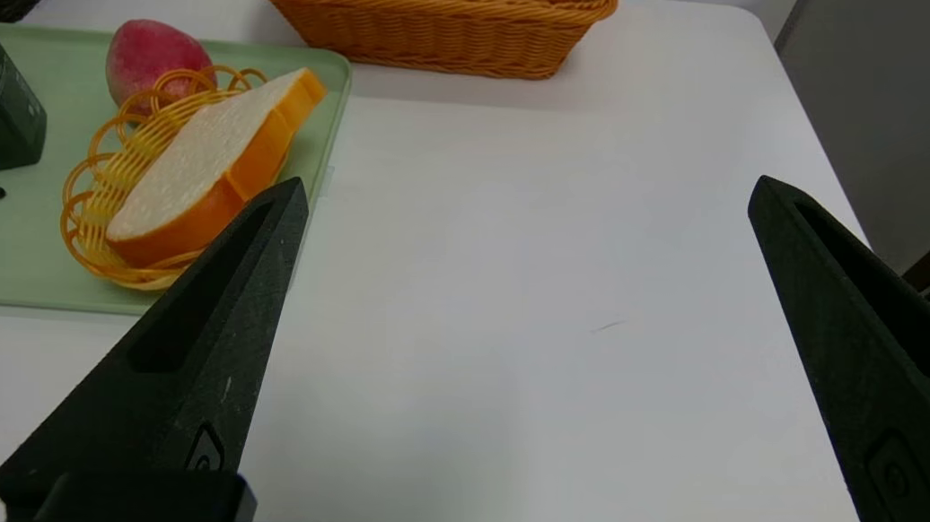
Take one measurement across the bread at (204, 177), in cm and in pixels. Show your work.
True size: about 14.8 cm
Endpoints: (124, 258), (310, 71)
Apparent size = sqrt((310 - 124)^2 + (258 - 71)^2) = 264 px
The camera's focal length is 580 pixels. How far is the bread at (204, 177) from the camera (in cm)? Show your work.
Depth = focal length * true size / apparent size = 580 * 14.8 / 264 = 32.5 cm
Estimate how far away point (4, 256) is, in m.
0.36
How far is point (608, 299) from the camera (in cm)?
37.5
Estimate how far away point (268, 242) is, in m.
0.10
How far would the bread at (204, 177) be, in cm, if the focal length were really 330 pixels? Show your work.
Depth = focal length * true size / apparent size = 330 * 14.8 / 264 = 18.5 cm
